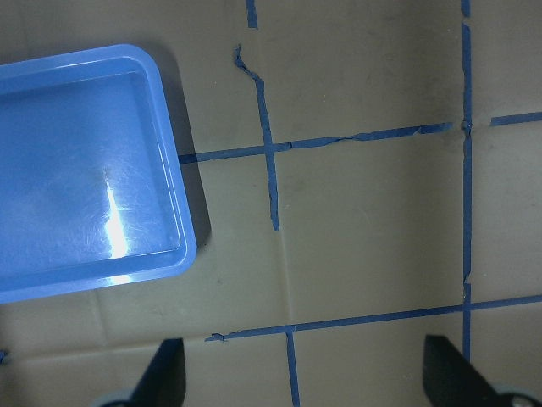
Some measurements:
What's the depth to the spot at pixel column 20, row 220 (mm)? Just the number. 480
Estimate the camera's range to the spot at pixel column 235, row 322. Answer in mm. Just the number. 518
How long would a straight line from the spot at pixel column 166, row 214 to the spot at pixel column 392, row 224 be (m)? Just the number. 0.279
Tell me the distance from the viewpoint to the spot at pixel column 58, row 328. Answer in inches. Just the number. 20.4
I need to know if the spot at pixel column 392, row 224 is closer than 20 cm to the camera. No.
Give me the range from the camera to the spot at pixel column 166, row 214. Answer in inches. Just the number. 19.0
